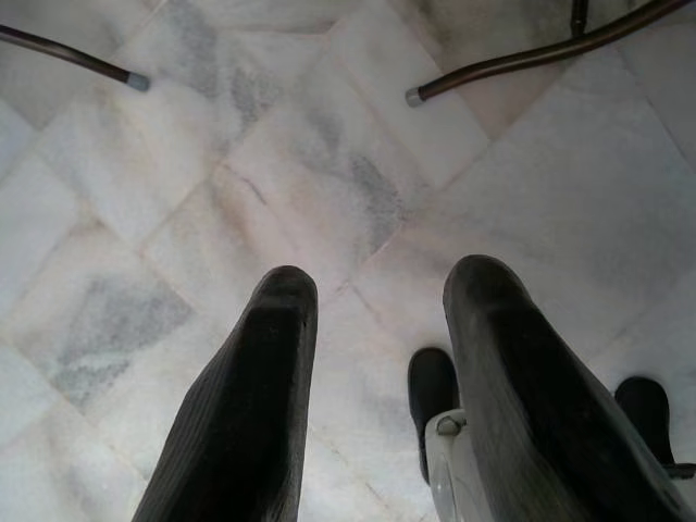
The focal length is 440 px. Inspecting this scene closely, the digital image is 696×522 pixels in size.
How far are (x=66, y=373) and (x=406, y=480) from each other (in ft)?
1.850

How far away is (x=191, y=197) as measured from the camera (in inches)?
28.23

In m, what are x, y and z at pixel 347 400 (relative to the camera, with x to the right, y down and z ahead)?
(-0.004, 0.210, 0.666)

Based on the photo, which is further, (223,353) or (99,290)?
(99,290)

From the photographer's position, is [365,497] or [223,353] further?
[365,497]

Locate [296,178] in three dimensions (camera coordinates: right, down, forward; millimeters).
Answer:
(-86, -131, 704)

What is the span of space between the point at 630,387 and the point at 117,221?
82.0 centimetres

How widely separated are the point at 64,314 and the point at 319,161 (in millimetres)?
486

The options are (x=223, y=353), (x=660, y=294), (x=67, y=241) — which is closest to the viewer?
(x=223, y=353)

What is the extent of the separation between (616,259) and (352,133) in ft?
1.442

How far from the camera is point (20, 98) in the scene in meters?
0.769

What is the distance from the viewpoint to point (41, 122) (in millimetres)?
759

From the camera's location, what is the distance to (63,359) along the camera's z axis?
2.352ft

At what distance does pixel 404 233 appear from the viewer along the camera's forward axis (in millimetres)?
683

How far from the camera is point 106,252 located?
72.4 centimetres

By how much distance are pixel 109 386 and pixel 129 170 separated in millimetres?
354

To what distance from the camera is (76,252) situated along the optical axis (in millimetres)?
729

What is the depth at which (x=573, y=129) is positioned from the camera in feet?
2.198

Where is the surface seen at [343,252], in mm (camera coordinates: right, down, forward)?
(-11, -13, 688)

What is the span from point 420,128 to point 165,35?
460 millimetres

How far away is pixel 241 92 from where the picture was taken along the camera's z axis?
0.723 meters

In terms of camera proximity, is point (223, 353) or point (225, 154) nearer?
point (223, 353)

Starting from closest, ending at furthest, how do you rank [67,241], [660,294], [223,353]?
1. [223,353]
2. [660,294]
3. [67,241]
